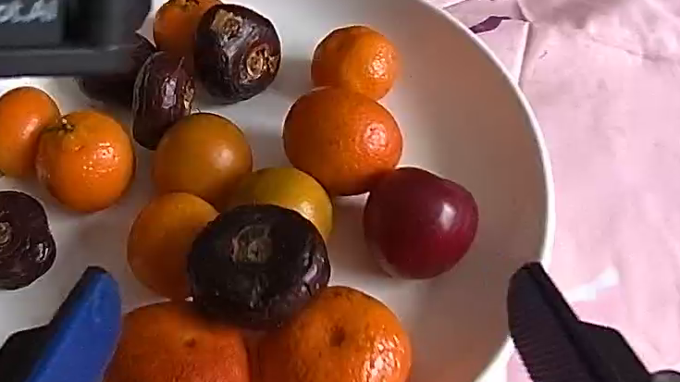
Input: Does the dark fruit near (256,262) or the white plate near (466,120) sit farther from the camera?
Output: the white plate
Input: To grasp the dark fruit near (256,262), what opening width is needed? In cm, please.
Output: 4.1 centimetres
